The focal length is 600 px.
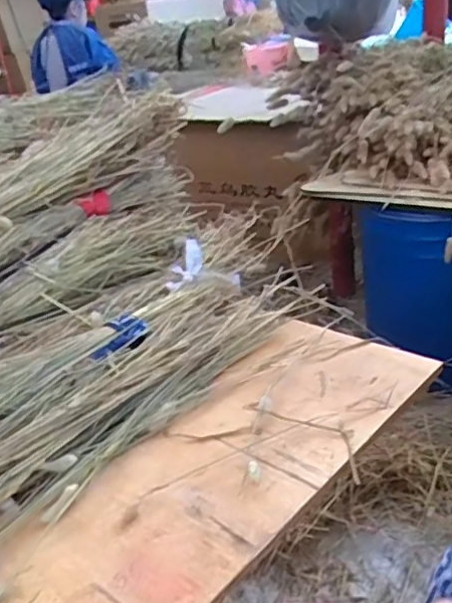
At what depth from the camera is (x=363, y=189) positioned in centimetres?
138.0

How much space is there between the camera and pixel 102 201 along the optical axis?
87.2cm

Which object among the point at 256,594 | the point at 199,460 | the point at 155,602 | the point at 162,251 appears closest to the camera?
the point at 155,602

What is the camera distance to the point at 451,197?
126.7 centimetres

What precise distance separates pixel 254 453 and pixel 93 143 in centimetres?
50.2

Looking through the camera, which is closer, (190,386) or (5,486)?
(5,486)

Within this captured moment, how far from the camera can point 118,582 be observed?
0.452 meters

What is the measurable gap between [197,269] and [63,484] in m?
0.412

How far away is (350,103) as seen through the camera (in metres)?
1.511

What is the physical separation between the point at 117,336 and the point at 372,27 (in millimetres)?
1299

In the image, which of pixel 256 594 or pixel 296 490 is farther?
pixel 256 594

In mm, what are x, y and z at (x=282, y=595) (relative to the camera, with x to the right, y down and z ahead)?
(100, 525, 1026)

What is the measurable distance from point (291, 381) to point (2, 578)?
0.334m

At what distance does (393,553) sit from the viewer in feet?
3.535

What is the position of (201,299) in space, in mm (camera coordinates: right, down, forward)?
(-30, 0, 760)

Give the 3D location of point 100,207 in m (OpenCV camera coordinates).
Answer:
(-0.173, -0.128, 0.869)

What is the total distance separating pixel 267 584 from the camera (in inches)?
41.47

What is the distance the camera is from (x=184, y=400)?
63.4cm

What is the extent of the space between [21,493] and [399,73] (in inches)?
55.46

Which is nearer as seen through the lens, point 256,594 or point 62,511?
point 62,511

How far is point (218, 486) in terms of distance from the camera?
52.8cm

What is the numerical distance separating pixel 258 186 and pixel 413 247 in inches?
41.75

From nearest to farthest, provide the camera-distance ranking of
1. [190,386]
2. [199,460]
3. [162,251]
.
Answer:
[199,460]
[190,386]
[162,251]
